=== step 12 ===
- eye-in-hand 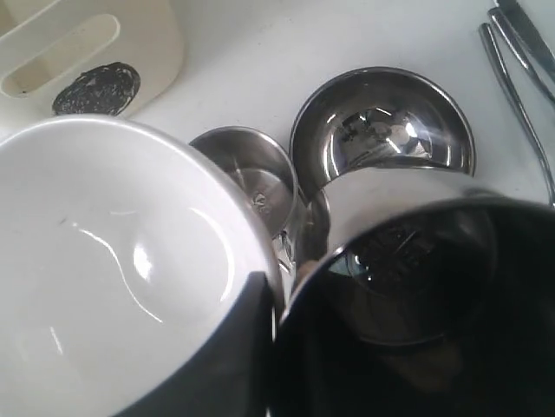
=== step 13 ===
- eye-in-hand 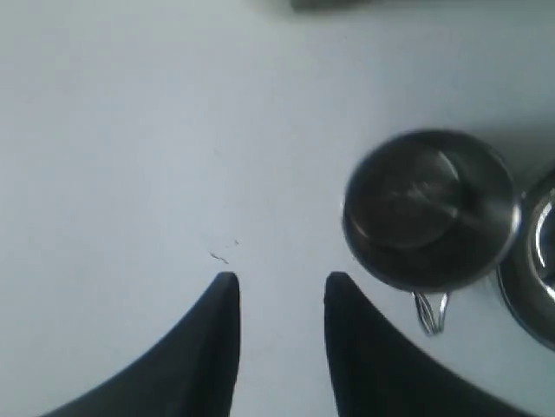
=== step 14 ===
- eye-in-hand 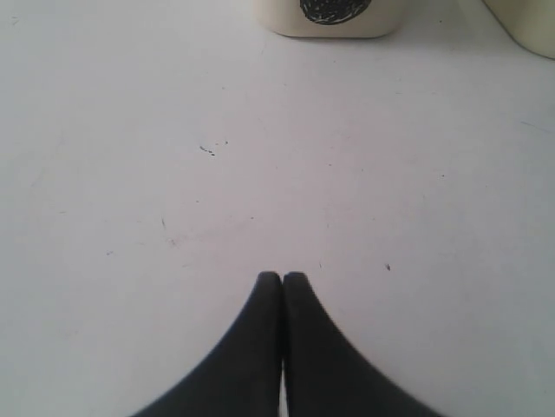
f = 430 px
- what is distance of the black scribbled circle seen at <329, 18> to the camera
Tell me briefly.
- Roughly 40.3 centimetres.
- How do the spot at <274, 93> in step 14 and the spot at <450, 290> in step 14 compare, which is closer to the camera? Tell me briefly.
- I'd say the spot at <450, 290> in step 14.
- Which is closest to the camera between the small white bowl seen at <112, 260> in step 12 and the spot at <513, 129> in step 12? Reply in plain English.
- Going with the small white bowl seen at <112, 260> in step 12.
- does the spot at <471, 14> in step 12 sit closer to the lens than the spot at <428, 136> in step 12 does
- no
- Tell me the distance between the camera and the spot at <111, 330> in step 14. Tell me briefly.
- Estimated at 21.4 centimetres.
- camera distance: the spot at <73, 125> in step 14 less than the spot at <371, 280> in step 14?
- no
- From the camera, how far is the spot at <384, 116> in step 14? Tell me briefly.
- About 35.4 centimetres.
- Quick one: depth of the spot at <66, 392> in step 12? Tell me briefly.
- The depth is 14.4 centimetres.
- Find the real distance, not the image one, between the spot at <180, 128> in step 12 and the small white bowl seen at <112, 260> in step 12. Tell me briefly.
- The distance is about 23.2 centimetres.
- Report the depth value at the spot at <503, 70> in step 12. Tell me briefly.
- It's about 35.3 centimetres away.
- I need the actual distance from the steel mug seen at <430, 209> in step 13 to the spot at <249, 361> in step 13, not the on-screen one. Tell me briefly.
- Looks like 16.4 centimetres.
